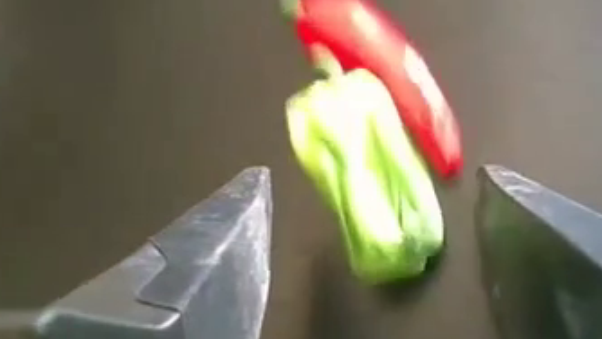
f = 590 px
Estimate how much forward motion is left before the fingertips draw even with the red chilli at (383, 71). It's 3cm.
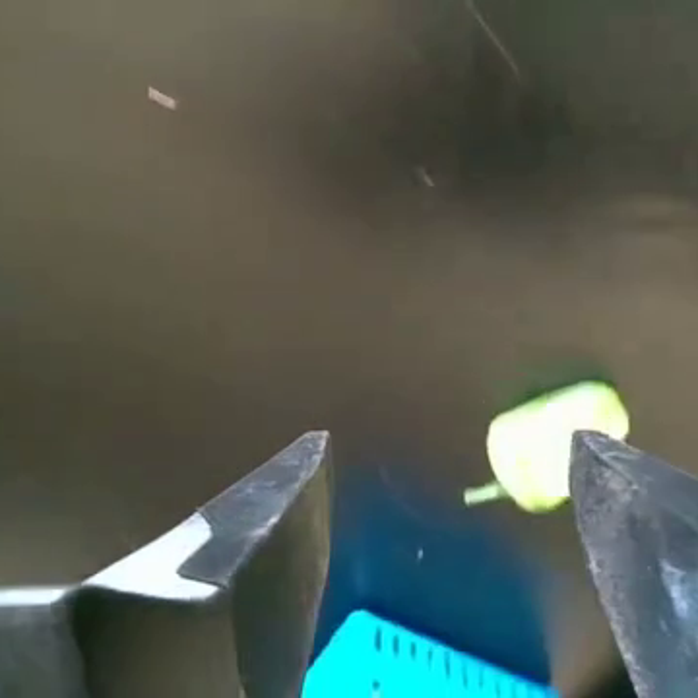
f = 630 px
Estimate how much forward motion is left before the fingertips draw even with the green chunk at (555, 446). It's 7cm.
